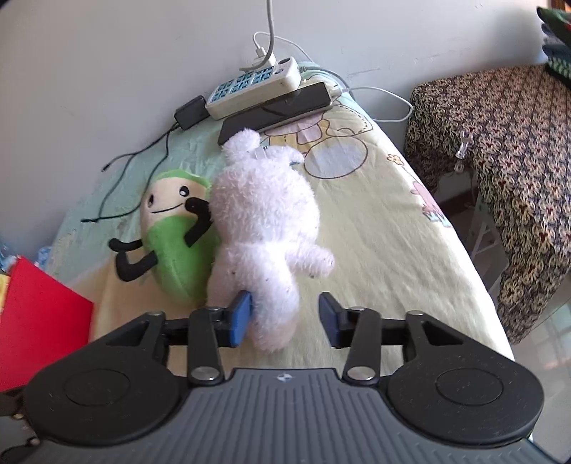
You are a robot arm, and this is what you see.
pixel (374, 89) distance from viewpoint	21 inches
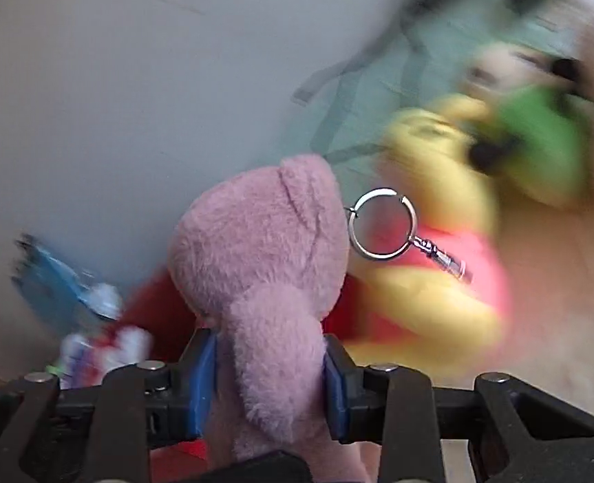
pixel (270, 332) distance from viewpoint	5 inches
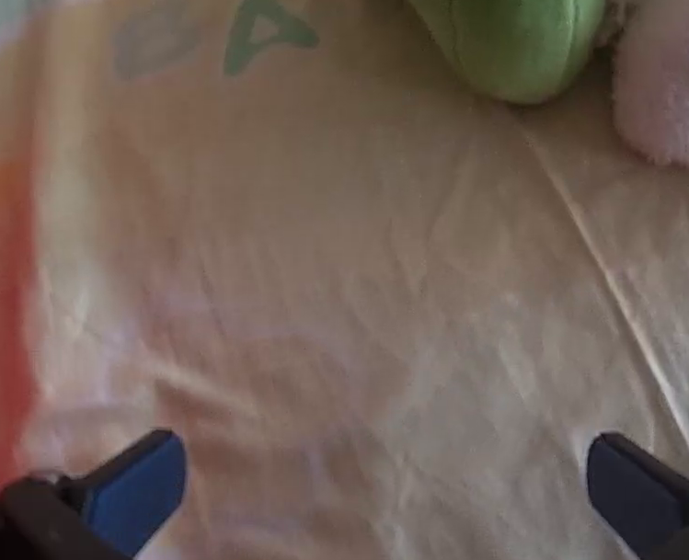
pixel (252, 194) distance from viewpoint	8 inches
